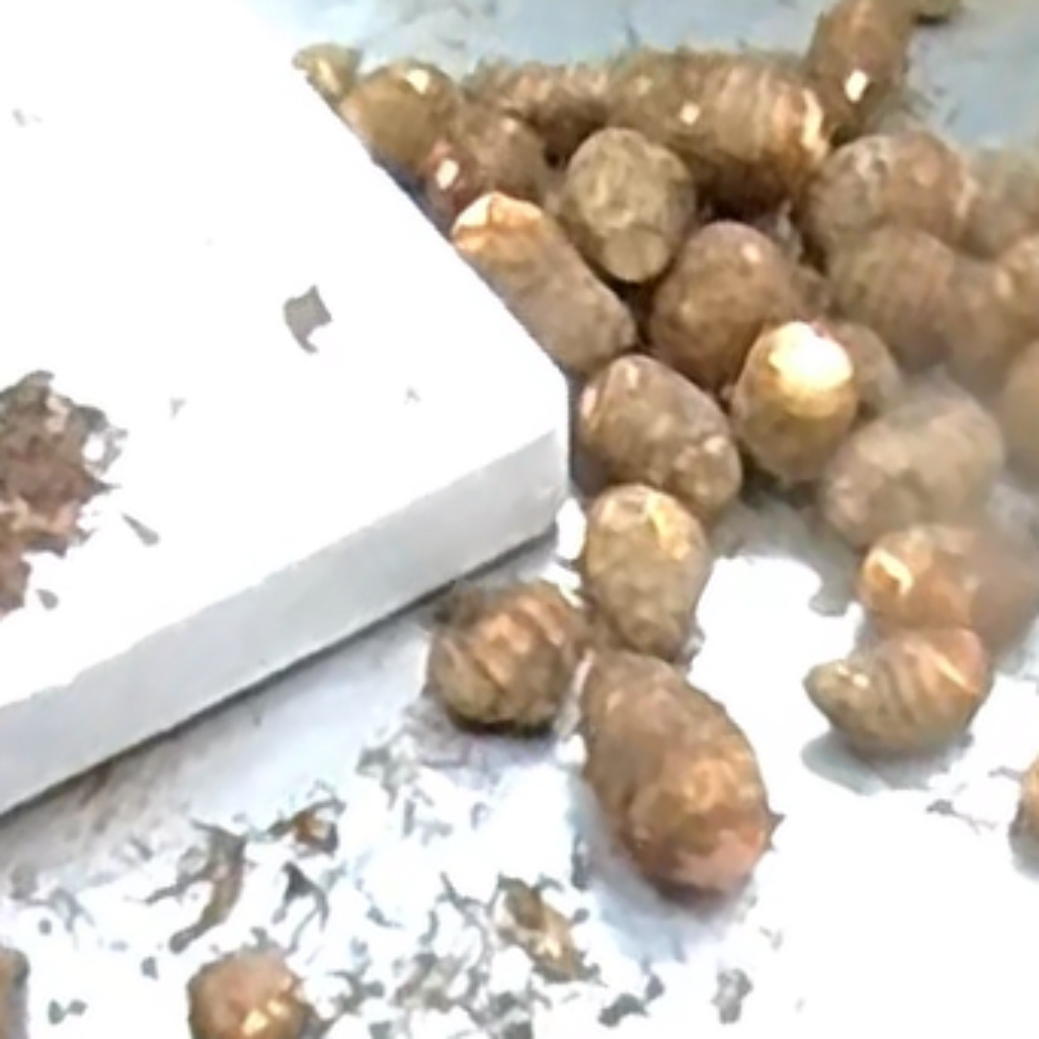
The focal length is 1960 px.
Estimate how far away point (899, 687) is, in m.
0.62
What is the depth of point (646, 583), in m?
0.66
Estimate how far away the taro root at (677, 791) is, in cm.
62.1
